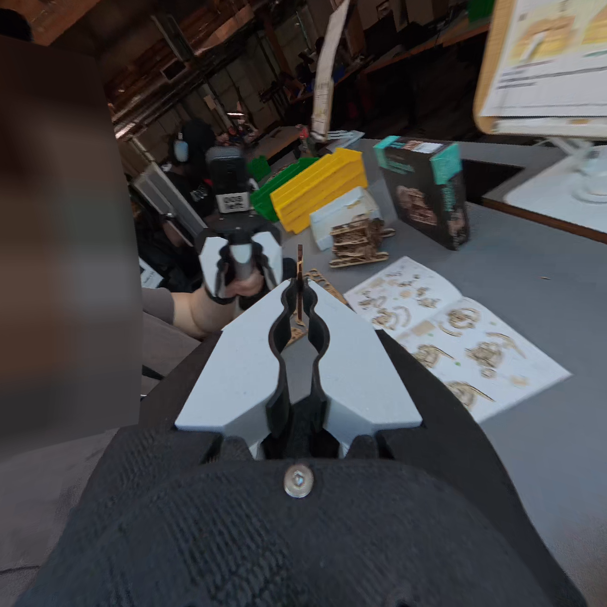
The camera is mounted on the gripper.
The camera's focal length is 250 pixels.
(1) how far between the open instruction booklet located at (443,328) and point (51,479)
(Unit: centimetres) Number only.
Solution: 48.6
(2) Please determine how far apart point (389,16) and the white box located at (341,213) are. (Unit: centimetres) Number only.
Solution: 508.7
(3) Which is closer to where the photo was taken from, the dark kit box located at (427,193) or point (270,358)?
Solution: point (270,358)
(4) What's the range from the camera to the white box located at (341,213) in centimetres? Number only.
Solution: 75.5
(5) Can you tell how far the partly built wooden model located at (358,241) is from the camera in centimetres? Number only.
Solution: 51.9
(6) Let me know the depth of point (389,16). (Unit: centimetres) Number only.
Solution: 374.7
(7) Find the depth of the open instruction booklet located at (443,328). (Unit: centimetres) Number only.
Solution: 34.8
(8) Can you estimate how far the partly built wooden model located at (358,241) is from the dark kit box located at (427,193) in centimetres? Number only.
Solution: 15.0
